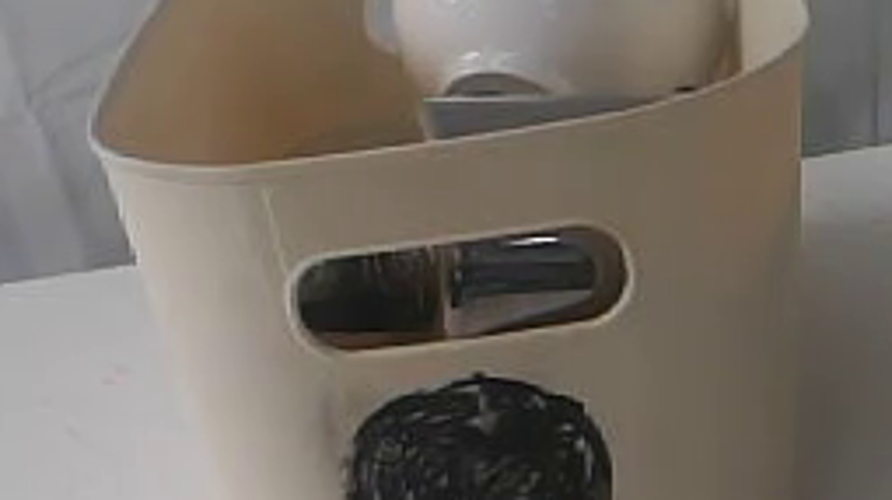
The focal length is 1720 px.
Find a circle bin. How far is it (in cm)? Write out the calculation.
Location: (599, 466)
Edges: (160, 312), (799, 212)
Size in pixels = √((799 - 160)² + (312 - 212)²) = 647 px
True size ≈ 15.5 cm
Depth = focal length × true size / size in pixels = 1720 × 15.5 / 647 = 41.2 cm
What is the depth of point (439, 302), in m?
0.418
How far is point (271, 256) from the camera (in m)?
0.389
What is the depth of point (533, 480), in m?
0.424
